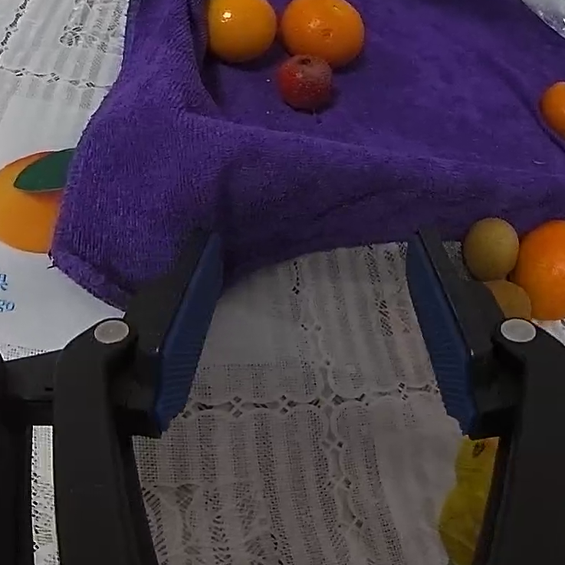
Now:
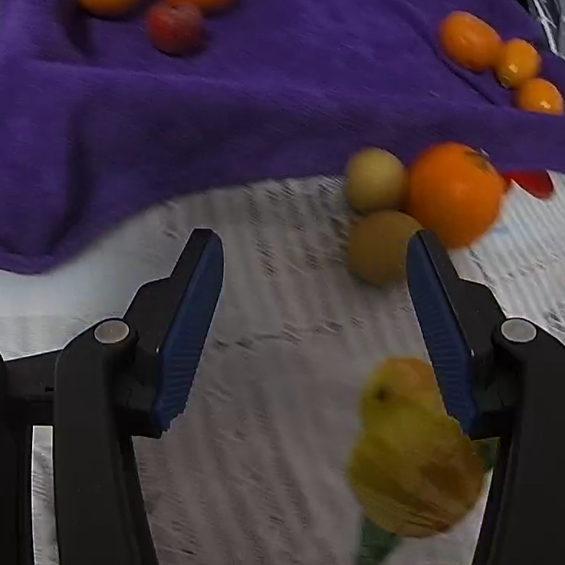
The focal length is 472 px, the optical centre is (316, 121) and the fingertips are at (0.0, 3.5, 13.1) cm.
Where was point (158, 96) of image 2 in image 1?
[298, 157]
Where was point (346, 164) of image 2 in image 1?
[467, 233]
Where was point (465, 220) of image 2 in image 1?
out of view
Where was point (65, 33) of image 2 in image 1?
[201, 80]
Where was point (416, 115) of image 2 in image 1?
[531, 189]
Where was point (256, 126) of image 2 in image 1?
[385, 191]
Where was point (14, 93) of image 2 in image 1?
[155, 140]
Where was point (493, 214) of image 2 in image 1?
out of view
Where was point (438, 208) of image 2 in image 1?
[545, 281]
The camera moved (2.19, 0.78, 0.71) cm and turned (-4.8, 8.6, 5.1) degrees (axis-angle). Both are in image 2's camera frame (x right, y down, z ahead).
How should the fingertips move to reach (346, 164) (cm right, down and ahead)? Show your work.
Same point in image 1: (467, 233)
Lens distortion: too large to triangulate
Depth by eye ≈ 18.5 cm
Right of the camera = (x - centre x) × depth / focal length = (346 - 316) × 18.5 / 472 = 1.2 cm
Down from the camera = (y - centre y) × depth / focal length = (164 - 121) × 18.5 / 472 = 1.7 cm
From the fingertips = (right, down, depth) - fingertips = (1.2, 1.7, 18.5) - (0.0, 3.5, 13.1) = (1.2, -1.8, 5.4) cm
Would the fingertips close on that exact spot? no
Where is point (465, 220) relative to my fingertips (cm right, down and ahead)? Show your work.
Same point in image 1: out of view, so can't triangulate
Depth by eye ≈ 16.9 cm
Right of the camera ≈ 5.6 cm
Down from the camera ≈ 3.7 cm
From the fingertips = (right, down, depth) - fingertips = (5.6, 3.7, 16.9) - (0.0, 3.5, 13.1) = (5.6, 0.2, 3.8) cm
Would the fingertips close on that exact spot? no
